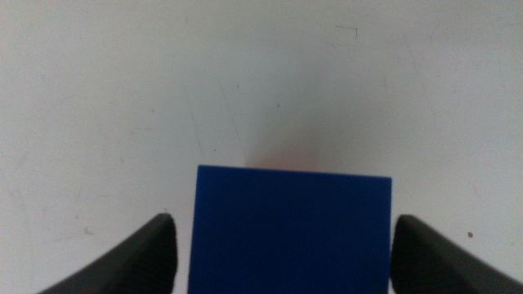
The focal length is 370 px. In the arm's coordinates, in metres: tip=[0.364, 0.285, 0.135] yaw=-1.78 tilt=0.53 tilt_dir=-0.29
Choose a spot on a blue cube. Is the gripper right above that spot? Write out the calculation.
Blue cube: at (290, 233)
Going straight down, the gripper lands at: (278, 248)
Gap right in the picture: about 0.002 m
Gap up in the picture: about 0.005 m
Picture right, in the arm's axes = (cos(yaw), sin(yaw)) = (cos(-1.78), sin(-1.78)) = (-0.208, -0.978)
Picture up, in the arm's axes = (-sin(yaw), cos(yaw)) = (0.978, -0.208)
Move = gap right * picture right + gap up * picture up = 0.002 * (-0.208, -0.978) + 0.005 * (0.978, -0.208) = (0.004, -0.003) m
Goal = tip + move = (0.364, 0.285) + (0.004, -0.003) = (0.368, 0.282) m
Length of the move = sqrt(0.004^2 + (-0.003)^2) = 0.005 m
Lined up (within 0.02 m)? 0.005 < 0.02, so yes
